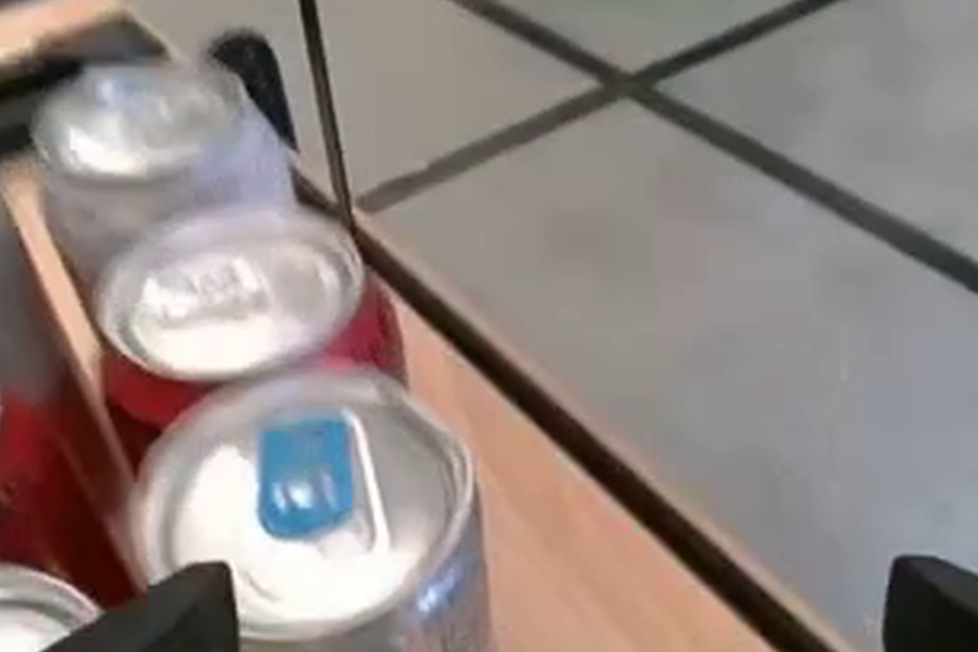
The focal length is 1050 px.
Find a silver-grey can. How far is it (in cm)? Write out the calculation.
Location: (158, 145)
Edge pixels: (46, 203), (251, 105)
Size in the image = √((251 - 46)² + (203 - 105)²) = 227 px
Real size ≈ 5.7 cm
Depth = focal length × real size / size in the image = 1050 × 5.7 / 227 = 26.4 cm
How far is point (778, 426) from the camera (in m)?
1.55
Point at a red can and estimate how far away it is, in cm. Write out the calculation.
Location: (244, 298)
Edge pixels: (101, 363), (364, 274)
Size in the image = √((364 - 101)² + (363 - 274)²) = 278 px
Real size ≈ 5.6 cm
Depth = focal length × real size / size in the image = 1050 × 5.6 / 278 = 21.2 cm
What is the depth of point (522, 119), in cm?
222.4
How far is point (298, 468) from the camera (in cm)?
16.4
